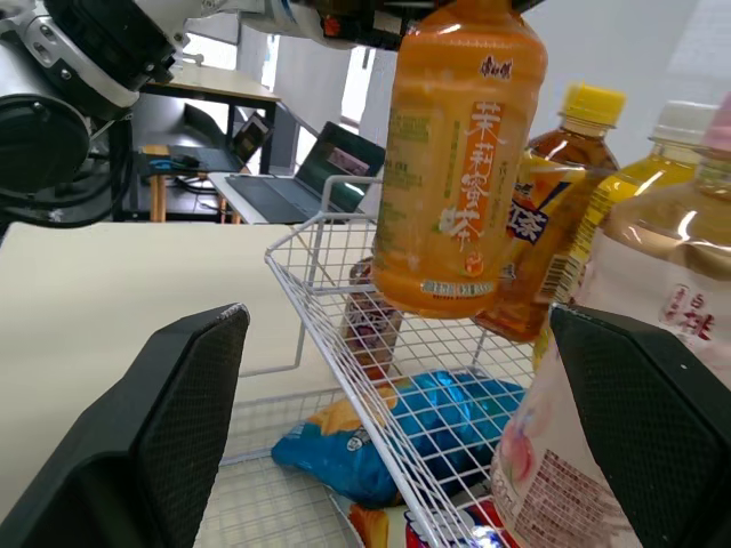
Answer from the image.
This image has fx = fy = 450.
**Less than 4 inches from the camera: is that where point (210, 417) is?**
Yes.

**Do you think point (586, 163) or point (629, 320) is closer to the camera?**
Point (629, 320).

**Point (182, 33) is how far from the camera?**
Roughly 10 inches.

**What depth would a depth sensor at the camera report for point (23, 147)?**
Roughly 9 inches.

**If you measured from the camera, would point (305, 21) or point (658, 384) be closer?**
Point (658, 384).

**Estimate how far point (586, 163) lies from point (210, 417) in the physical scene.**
Roughly 10 inches.

